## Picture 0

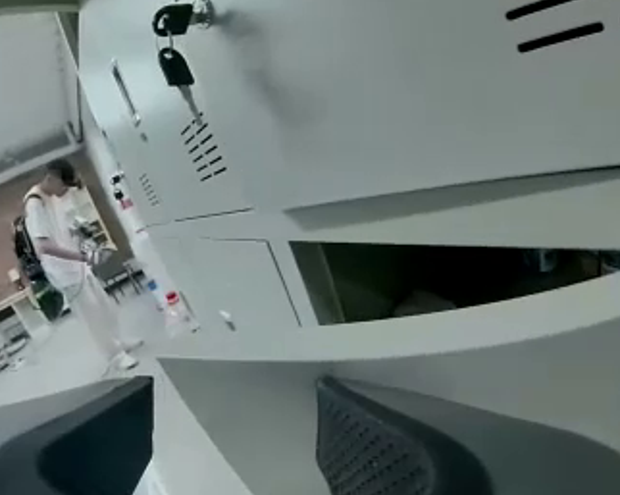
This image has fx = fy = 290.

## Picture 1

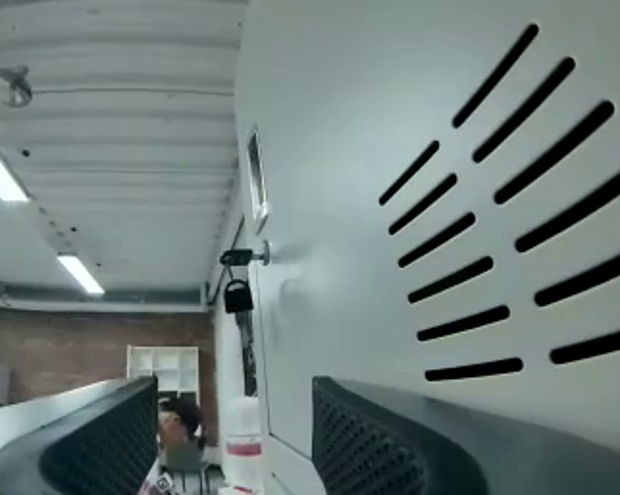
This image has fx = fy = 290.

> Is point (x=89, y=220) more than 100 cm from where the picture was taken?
yep
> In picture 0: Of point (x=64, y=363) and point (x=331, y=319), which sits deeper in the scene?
As for point (x=64, y=363) and point (x=331, y=319), the farther away is point (x=64, y=363).
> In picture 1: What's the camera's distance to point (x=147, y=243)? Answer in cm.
From the lens, point (x=147, y=243) is about 286.8 cm away.
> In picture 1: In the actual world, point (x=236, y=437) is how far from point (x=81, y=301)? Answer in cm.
The segment joining point (x=236, y=437) and point (x=81, y=301) has a length of 379.5 cm.
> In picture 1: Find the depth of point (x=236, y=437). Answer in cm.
Along the camera's viewing axis, point (x=236, y=437) is 123.1 cm out.
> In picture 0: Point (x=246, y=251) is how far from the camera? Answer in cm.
The depth at point (x=246, y=251) is 30.3 cm.
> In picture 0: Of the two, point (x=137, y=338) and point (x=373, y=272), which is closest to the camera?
The nearer to the camera, of point (x=137, y=338) and point (x=373, y=272), is point (x=373, y=272).
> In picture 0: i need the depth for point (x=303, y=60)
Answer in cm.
Point (x=303, y=60) sits 13.6 cm from the camera.
